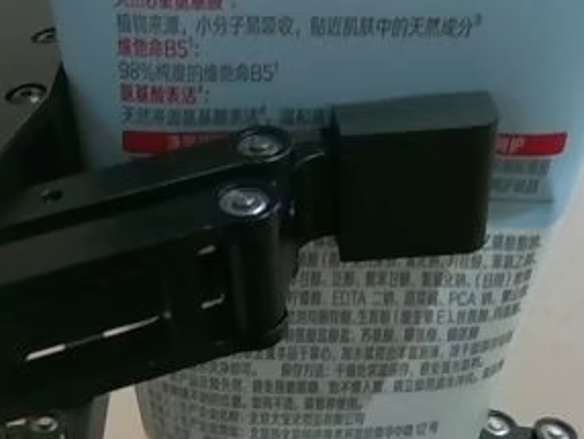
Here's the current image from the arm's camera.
<question>Is it the case that the point at (131, 109) lies farther from the camera than the point at (566, 266)?</question>
<answer>no</answer>
<question>How far is the point at (411, 76) from me, looking through this camera?</question>
<answer>The point at (411, 76) appears at a camera distance of 0.080 metres.</answer>
<question>Is the point at (229, 23) set back farther from the camera than the point at (266, 423)?</question>
<answer>no</answer>
<question>Tell me how far into the scene the point at (248, 219) sits, measured from the camera.</question>
<answer>The estimated depth of the point at (248, 219) from the camera is 0.076 metres.</answer>
